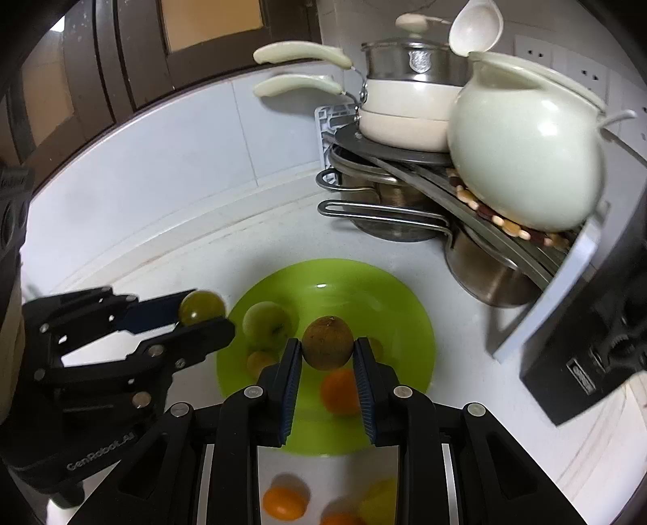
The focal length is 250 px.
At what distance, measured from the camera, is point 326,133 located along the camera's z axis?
1.144 feet

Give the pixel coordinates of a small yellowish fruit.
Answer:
(258, 362)

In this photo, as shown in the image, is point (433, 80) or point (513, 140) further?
point (433, 80)

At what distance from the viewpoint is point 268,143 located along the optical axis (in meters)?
0.37

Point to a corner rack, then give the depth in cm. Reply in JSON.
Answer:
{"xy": [431, 191], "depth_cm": 20.8}

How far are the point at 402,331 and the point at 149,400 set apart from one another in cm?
22.6

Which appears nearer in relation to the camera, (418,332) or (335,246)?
(418,332)

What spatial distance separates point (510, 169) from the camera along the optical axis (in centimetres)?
12.5

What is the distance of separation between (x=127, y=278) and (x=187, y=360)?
1.365ft

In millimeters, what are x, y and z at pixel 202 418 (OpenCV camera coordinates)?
(-41, 46, 65)

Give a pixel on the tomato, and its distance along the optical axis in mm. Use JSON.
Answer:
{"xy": [201, 308], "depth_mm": 119}

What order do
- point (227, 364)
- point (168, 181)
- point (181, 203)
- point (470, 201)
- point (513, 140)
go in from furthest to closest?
1. point (181, 203)
2. point (168, 181)
3. point (227, 364)
4. point (470, 201)
5. point (513, 140)

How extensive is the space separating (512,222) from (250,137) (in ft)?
1.25

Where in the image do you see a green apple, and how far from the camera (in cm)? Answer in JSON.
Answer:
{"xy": [265, 325], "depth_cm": 22.4}

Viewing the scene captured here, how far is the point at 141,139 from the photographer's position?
26.0 centimetres

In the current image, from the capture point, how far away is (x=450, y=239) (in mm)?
271

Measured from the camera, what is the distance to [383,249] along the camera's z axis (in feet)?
1.12

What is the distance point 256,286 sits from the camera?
0.29 meters

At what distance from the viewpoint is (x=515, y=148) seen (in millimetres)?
112

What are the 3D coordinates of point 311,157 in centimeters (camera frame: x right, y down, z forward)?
(-2.8, -22.0, 41.9)

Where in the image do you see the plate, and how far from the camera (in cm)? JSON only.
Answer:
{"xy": [364, 282], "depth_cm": 28.7}

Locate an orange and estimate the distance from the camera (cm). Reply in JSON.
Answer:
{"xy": [339, 392], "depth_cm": 18.3}

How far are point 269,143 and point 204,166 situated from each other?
0.12 metres
